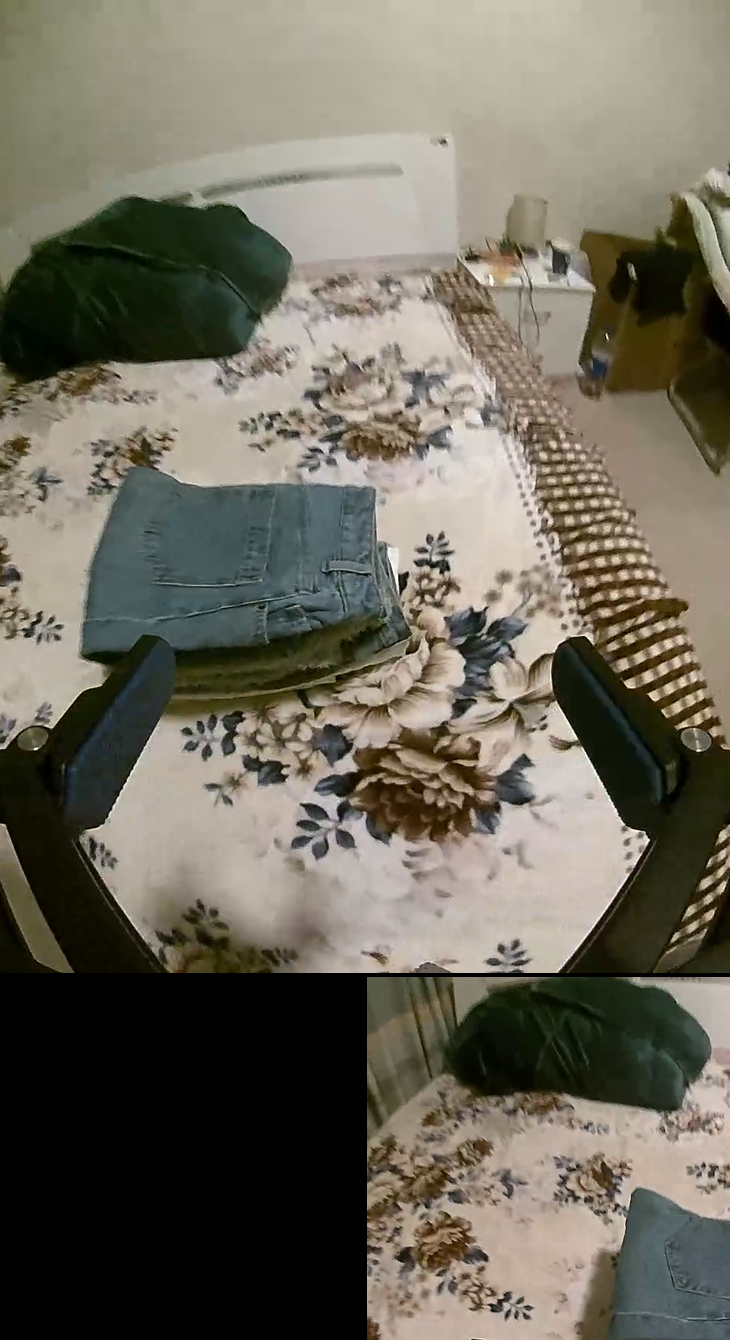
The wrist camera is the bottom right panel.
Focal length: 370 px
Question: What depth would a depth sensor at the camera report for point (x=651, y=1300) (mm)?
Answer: 389 millimetres.

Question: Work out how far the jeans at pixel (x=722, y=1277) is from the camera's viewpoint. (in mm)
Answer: 405 millimetres.

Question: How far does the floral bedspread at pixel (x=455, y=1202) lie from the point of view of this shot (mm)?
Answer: 868 millimetres.

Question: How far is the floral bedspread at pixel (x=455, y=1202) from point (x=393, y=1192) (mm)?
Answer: 228 millimetres.

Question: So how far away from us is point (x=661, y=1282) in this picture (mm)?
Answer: 409 millimetres.

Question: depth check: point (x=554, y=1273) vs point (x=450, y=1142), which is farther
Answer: Point (x=450, y=1142).

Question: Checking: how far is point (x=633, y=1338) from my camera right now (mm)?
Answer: 357 millimetres.

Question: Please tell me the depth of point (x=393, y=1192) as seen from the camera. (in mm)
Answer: 955 millimetres.

